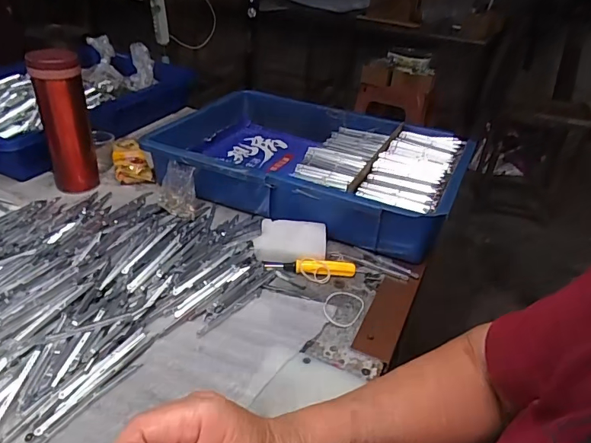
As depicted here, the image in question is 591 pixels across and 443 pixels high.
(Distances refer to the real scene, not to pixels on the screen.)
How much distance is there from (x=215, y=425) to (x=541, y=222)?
1.62m

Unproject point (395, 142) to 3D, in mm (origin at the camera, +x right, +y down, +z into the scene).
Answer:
(144, -113, 644)

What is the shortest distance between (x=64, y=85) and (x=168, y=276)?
0.967ft

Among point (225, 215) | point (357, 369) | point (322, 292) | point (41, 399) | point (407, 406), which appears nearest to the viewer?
point (407, 406)

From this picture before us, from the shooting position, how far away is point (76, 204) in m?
0.57

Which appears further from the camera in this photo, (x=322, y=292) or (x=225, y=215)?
(x=225, y=215)

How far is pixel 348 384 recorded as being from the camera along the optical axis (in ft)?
1.28

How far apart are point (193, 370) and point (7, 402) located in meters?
0.14

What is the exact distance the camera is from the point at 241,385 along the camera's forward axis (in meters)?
0.38

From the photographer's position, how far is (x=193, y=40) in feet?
6.99

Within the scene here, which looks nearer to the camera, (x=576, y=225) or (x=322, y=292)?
(x=322, y=292)

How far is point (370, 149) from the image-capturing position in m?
0.68

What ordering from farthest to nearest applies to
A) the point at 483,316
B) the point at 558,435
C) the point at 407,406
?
1. the point at 483,316
2. the point at 407,406
3. the point at 558,435

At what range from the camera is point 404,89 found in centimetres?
148.8

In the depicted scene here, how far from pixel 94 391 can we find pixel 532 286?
143.0 centimetres

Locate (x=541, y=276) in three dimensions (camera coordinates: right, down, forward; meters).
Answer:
(0.800, 0.179, 1.453)

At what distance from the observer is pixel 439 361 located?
1.126ft

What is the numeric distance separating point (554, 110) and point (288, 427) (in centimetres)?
172.5

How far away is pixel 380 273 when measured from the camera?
1.692 feet

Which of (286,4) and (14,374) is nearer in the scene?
(14,374)

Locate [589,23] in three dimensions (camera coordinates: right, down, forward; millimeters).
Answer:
(1009, -679, 1537)

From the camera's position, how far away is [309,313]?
1.493 feet

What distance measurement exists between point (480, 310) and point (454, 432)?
1.24 m
